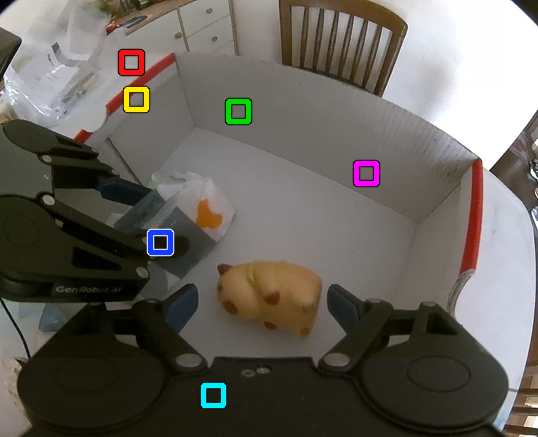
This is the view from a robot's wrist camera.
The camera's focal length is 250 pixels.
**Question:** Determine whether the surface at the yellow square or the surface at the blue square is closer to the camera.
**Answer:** surface at the blue square

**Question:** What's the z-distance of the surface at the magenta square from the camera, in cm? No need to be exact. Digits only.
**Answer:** 21

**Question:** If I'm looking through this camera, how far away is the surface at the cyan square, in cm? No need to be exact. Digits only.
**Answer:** 4

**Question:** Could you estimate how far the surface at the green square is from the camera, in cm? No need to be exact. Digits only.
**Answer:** 23

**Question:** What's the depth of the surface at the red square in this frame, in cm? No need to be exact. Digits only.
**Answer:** 40

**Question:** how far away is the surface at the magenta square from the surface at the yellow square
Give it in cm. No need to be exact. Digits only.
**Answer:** 23

